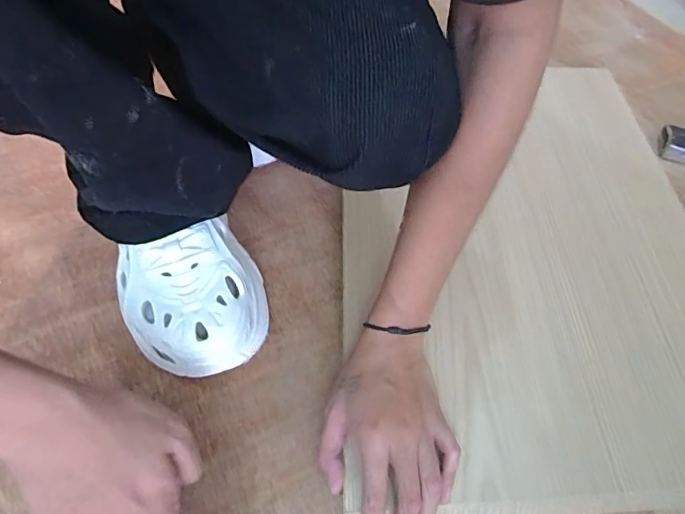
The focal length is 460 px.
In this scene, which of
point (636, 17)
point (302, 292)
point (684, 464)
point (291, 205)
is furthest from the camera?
point (636, 17)

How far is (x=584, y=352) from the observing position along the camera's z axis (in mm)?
376

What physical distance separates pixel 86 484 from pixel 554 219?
0.45 metres

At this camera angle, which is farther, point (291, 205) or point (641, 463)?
point (291, 205)

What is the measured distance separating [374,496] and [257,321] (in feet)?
0.59

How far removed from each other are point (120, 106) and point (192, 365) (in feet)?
0.70

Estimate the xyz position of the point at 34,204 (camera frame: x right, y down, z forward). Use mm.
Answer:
(-316, -53, 525)

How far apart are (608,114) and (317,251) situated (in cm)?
43.0

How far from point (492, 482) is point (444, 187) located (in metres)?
0.23

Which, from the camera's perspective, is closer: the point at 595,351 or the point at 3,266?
the point at 595,351

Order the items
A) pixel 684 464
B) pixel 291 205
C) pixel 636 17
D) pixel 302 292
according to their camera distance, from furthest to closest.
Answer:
pixel 636 17, pixel 291 205, pixel 302 292, pixel 684 464

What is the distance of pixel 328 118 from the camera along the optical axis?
0.736ft

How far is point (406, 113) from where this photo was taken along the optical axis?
229mm

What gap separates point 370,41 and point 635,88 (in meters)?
0.60

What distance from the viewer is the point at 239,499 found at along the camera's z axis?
0.35m

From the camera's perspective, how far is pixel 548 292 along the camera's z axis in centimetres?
41.1

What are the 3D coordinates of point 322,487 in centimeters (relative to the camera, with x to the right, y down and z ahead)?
(-1.4, 17.9, 35.5)

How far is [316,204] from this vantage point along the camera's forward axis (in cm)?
51.3

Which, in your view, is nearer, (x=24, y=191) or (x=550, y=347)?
(x=550, y=347)

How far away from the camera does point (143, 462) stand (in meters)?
0.29

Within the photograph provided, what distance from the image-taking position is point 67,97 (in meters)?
0.22

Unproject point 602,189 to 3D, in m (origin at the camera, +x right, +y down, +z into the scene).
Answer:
(0.298, -0.078, 0.490)

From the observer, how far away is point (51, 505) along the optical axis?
27.9 centimetres
